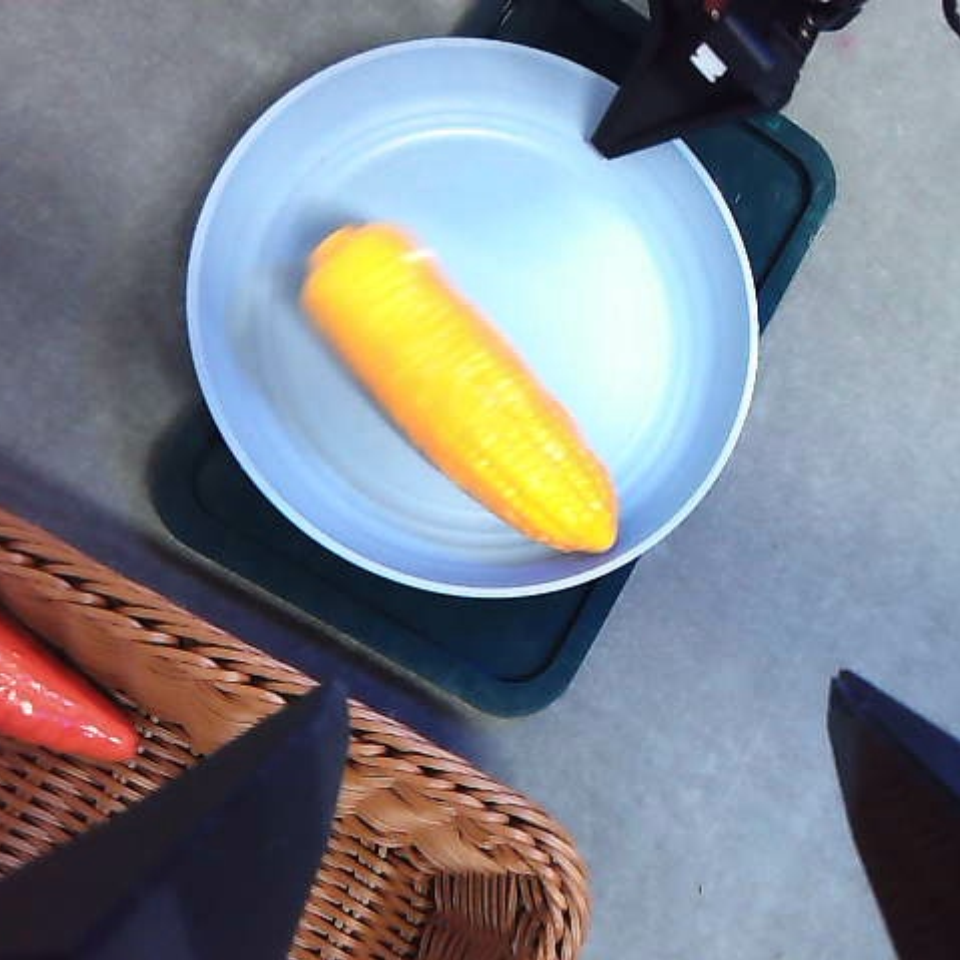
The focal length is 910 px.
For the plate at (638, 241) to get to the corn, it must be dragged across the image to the left.
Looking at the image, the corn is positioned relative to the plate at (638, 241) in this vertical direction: down.
